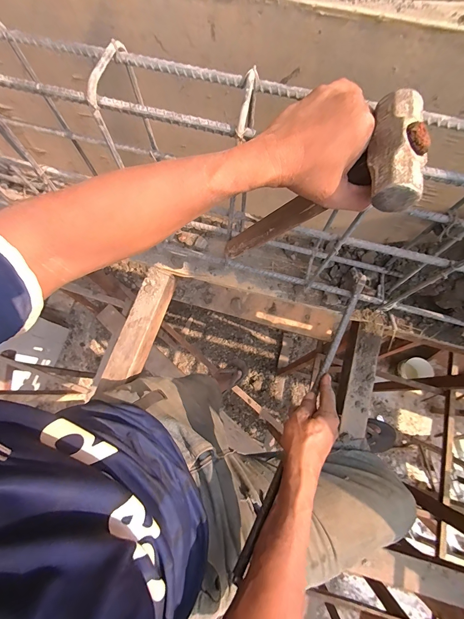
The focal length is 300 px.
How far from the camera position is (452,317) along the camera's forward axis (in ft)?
1.870

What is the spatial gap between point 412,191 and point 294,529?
364 millimetres

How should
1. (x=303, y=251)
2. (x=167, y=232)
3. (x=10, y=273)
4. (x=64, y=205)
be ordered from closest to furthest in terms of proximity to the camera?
(x=10, y=273)
(x=64, y=205)
(x=167, y=232)
(x=303, y=251)

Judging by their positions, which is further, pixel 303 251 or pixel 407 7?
pixel 303 251

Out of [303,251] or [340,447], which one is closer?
[340,447]

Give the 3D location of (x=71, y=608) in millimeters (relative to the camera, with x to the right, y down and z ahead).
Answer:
(-98, 182, 181)

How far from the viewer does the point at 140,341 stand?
633 millimetres

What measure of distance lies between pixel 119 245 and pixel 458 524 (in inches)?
71.72

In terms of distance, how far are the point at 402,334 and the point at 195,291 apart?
4.330 feet

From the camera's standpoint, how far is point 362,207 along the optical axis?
29.0 centimetres

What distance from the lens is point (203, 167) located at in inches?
10.77

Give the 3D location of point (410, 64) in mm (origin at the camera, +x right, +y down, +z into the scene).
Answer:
(199, -272, 331)

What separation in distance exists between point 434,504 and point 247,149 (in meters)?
1.911

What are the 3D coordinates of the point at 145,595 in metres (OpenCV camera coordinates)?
(-0.068, 0.224, 0.233)

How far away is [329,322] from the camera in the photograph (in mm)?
1653

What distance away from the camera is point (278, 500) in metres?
0.369

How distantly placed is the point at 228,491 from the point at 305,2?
0.625 m

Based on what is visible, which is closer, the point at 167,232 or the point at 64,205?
the point at 64,205

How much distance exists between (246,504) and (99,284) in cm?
170.1

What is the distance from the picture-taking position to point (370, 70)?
344 millimetres

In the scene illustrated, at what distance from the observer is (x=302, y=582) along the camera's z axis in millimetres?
313

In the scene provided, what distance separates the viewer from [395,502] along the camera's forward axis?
482mm

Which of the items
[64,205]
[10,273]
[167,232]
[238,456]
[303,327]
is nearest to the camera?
[10,273]
